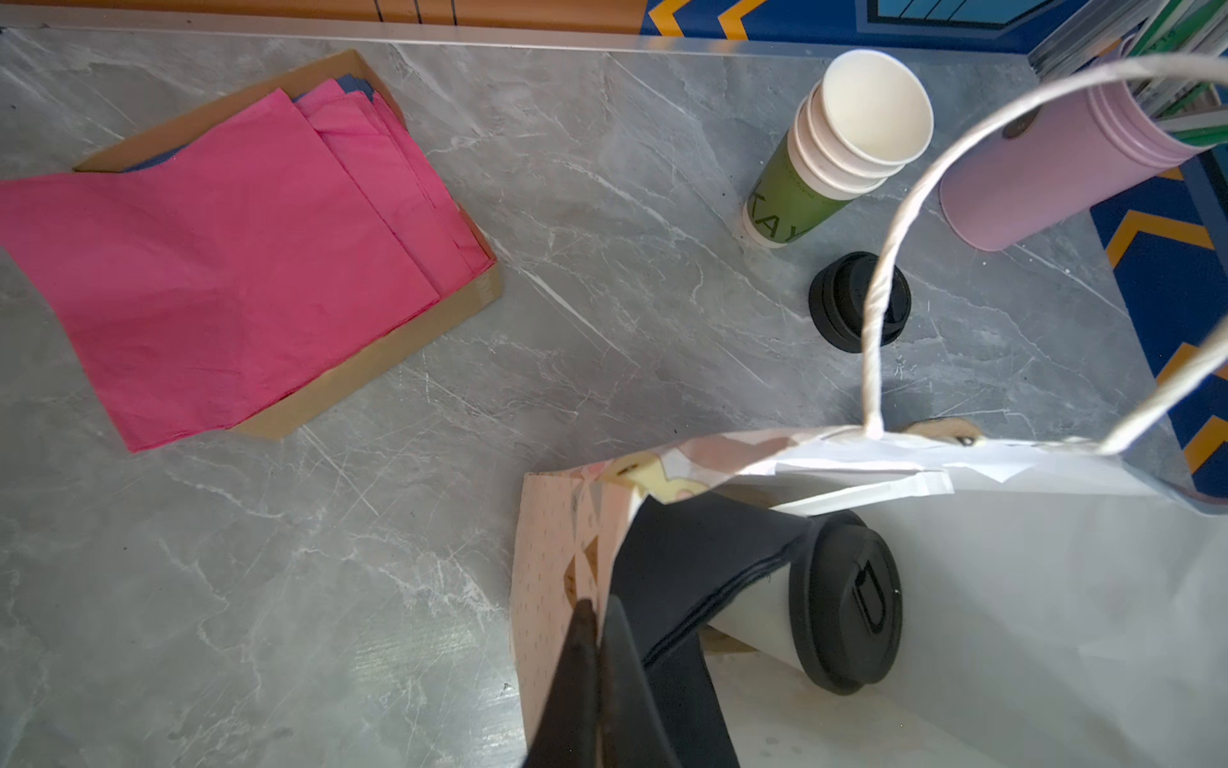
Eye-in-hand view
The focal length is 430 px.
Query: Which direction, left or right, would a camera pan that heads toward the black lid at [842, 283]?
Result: right
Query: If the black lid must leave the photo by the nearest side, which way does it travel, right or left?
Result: right
